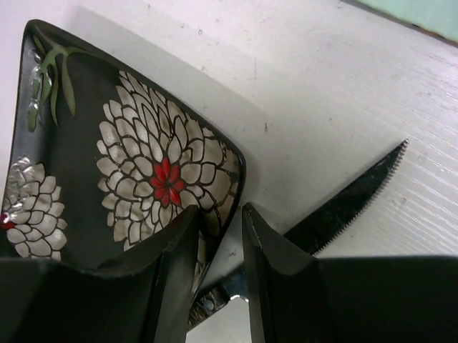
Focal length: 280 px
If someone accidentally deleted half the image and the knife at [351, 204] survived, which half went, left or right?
Left
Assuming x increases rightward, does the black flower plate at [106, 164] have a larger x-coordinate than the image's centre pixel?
No
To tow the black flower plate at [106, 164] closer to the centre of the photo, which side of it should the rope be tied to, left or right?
Right
